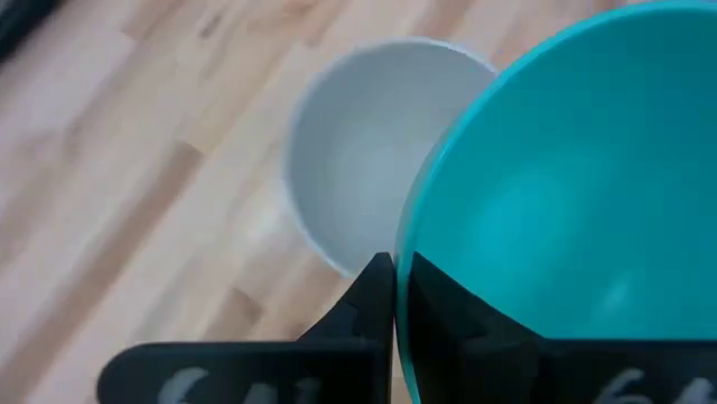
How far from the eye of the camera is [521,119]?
0.121 metres

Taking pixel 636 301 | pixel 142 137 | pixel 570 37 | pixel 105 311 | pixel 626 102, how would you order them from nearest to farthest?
pixel 570 37 → pixel 626 102 → pixel 636 301 → pixel 105 311 → pixel 142 137

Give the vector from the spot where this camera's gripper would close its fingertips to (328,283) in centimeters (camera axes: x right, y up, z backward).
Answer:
(-4.1, -5.2, -22.4)

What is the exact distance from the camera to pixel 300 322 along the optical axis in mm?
328

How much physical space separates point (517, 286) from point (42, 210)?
1.363ft

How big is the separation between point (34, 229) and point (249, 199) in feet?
0.668

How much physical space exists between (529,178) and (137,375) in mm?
135

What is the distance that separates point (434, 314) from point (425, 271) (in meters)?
0.021

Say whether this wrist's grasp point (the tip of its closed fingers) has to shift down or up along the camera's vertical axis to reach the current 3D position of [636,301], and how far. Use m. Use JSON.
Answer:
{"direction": "down", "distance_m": 0.021}

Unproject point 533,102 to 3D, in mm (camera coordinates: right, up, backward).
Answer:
(56, 34, -118)

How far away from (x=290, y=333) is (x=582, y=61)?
11.77 inches

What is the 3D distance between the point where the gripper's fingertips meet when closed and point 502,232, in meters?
0.054

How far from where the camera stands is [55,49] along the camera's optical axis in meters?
0.364

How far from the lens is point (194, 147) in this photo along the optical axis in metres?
0.351

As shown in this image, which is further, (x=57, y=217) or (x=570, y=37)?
(x=57, y=217)

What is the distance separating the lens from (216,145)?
35.2 cm

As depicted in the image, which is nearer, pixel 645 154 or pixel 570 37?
pixel 570 37

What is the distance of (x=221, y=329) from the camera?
326 mm

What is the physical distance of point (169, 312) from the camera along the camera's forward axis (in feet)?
1.076

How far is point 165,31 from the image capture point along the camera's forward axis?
0.369 m

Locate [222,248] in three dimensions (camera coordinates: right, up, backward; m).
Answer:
(-0.130, -0.040, -0.337)

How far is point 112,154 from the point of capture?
1.146 feet

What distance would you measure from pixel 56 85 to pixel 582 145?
1.502 feet

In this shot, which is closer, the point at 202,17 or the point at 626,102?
the point at 626,102

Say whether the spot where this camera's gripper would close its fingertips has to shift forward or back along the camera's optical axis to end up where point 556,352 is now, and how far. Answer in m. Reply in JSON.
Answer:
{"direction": "back", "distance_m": 0.075}

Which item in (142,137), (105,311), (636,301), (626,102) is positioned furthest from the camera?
(142,137)

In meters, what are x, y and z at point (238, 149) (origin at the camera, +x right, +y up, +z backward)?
(-0.120, 0.054, -0.351)
